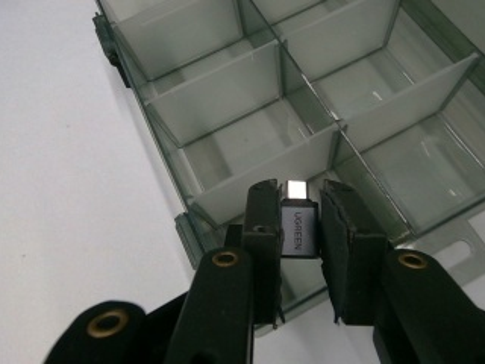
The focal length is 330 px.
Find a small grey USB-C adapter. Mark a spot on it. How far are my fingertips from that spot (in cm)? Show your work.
Where the fingertips would meet: pixel (292, 207), depth ≈ 11.2 cm
Small grey USB-C adapter: pixel (299, 208), depth ≈ 9.3 cm
Ahead = object depth - fingertip depth = 9.3 - 11.2 = -1.9 cm
Right of the fingertips ≈ 0.0 cm
Down from the fingertips ≈ -0.1 cm
Total distance = √(ahead² + right² + down²) = √((-1.9)² + 0.0² + (-0.1)²) = 1.9 cm
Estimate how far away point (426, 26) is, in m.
0.148
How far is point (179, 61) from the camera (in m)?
0.185
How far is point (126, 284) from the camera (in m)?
0.153
